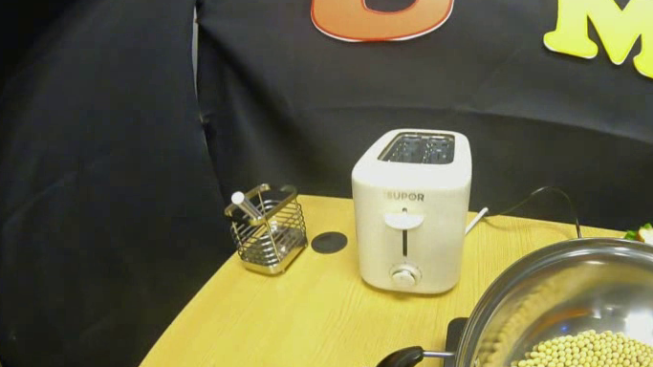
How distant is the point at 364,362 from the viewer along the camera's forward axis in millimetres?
270

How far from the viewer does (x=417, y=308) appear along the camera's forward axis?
13.38 inches

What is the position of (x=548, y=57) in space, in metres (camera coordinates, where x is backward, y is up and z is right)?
(-0.429, 0.306, 0.377)

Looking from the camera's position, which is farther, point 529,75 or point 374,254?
point 529,75

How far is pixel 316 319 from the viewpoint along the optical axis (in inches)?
13.62

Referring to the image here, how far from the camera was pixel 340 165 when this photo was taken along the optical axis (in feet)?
2.199

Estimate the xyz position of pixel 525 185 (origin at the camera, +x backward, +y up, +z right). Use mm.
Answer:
(-537, 10, 404)

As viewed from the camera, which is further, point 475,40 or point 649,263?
point 475,40

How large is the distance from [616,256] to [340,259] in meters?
0.381

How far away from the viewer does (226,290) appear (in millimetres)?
423

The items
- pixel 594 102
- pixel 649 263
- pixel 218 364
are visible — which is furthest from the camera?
pixel 594 102

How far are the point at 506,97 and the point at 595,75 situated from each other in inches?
8.16

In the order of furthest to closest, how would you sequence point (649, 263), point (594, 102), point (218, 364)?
point (594, 102) → point (218, 364) → point (649, 263)

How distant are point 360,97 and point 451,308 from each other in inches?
18.13

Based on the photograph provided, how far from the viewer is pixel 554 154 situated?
48.9 cm

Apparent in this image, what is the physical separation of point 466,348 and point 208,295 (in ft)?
1.311

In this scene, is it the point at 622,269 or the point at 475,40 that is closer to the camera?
the point at 622,269

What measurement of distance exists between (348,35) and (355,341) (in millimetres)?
575

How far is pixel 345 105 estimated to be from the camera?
602 millimetres

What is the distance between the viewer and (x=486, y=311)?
13.7cm

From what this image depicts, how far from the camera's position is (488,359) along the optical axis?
136mm

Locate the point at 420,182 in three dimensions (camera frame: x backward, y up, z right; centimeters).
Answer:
(-29.4, 0.3, 9.2)

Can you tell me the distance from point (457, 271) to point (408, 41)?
46.7 cm
